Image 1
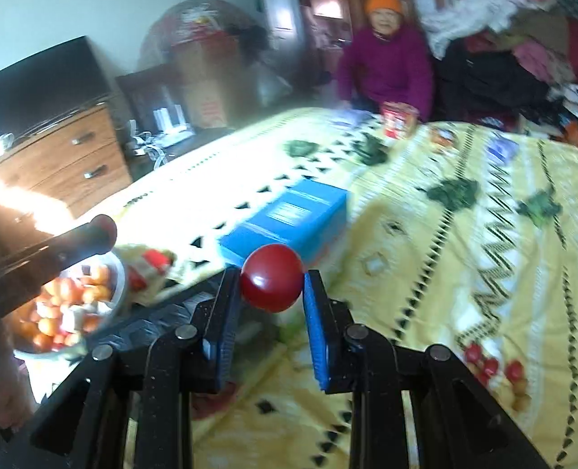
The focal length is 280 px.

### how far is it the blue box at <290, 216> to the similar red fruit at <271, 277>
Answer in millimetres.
222 mm or so.

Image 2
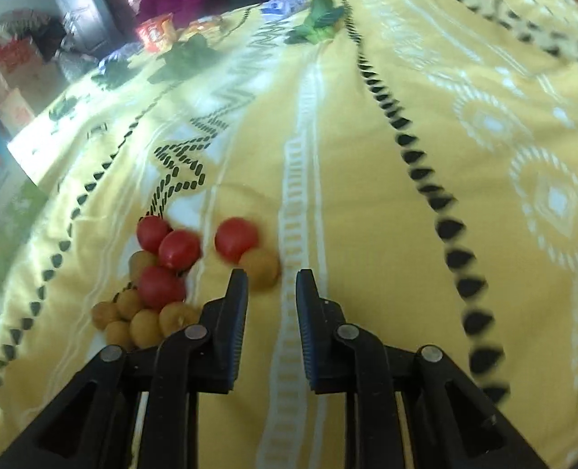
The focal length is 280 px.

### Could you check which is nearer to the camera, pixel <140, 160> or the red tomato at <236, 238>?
The red tomato at <236, 238> is closer to the camera.

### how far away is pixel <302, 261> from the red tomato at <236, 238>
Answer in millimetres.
Best guess: 41 mm.

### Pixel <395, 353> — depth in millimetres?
Depth: 76 mm.

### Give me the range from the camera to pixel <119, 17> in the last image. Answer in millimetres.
Looks like 1826 mm.

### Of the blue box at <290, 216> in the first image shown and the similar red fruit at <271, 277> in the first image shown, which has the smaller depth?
Going with the similar red fruit.

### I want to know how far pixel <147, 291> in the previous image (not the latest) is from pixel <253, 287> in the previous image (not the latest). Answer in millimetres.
They're about 389 mm apart.

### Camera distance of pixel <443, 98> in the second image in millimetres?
Depth: 207 mm.

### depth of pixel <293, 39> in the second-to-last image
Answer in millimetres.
Its depth is about 2181 mm.

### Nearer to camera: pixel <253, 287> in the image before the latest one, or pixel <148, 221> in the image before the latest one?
Pixel <253, 287> in the image before the latest one is in front.

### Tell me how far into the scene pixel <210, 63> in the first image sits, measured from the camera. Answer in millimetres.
Roughly 1436 mm from the viewpoint.

